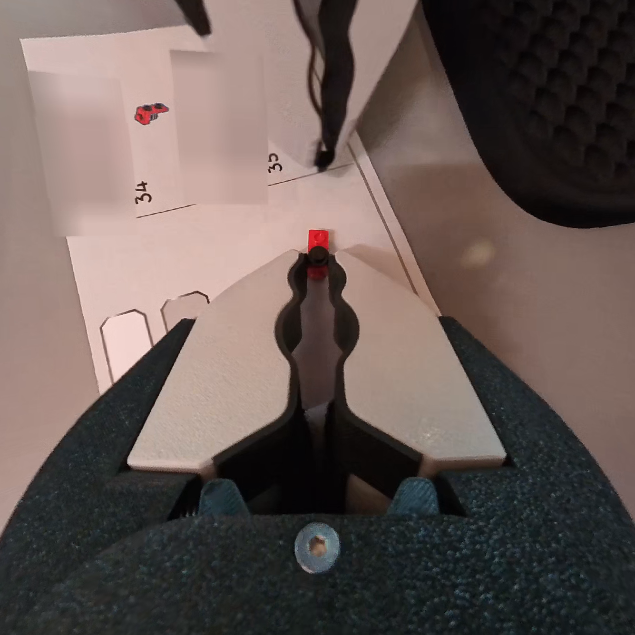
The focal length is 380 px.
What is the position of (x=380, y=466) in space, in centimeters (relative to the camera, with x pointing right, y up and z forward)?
(1.2, -2.6, 7.3)

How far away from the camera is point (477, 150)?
17.9 centimetres

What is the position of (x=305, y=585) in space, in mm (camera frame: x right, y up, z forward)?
(-1, -32, 50)

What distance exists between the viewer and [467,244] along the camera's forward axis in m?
0.167

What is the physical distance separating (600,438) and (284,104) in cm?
16.9

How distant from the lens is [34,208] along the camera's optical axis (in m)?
0.144

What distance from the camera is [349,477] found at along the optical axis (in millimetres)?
135

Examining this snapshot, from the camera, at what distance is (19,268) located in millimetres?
139

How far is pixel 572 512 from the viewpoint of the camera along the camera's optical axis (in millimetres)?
60

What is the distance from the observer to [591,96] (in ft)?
0.564

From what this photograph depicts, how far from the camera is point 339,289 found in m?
0.122

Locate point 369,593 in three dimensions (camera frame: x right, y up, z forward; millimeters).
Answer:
(6, -32, 49)

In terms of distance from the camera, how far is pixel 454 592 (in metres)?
0.049
